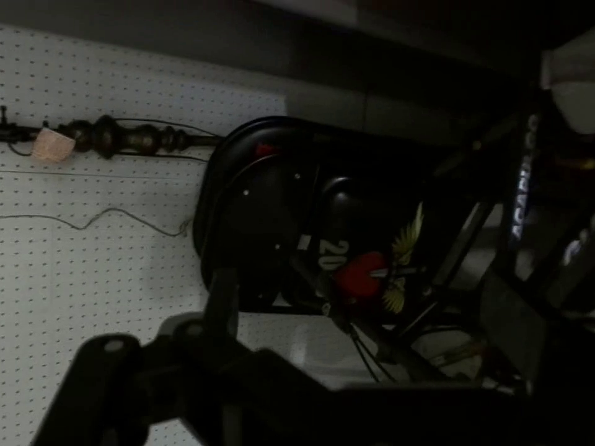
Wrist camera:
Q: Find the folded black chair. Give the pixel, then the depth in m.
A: 273,216, 0.939 m
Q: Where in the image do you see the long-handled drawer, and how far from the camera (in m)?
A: I don't see the long-handled drawer anywhere in the frame.
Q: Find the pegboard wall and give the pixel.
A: 30,279
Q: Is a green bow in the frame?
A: No.
